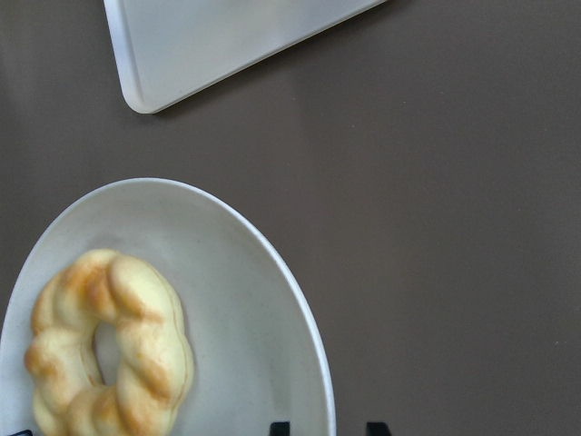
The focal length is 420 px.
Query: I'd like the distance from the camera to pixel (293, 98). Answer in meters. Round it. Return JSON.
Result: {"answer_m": 0.35}
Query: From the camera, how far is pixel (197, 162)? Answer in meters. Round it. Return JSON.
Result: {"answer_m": 0.39}
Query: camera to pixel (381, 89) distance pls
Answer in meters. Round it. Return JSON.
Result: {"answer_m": 0.32}
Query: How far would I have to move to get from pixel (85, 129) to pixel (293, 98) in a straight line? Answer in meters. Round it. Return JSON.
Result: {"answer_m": 0.25}
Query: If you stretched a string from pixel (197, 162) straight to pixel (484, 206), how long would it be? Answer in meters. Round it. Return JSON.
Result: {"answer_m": 0.25}
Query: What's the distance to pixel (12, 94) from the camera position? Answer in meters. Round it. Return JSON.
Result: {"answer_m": 0.51}
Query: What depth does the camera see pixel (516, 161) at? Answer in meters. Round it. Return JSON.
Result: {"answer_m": 0.28}
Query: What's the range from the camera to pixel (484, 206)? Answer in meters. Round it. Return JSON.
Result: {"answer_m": 0.29}
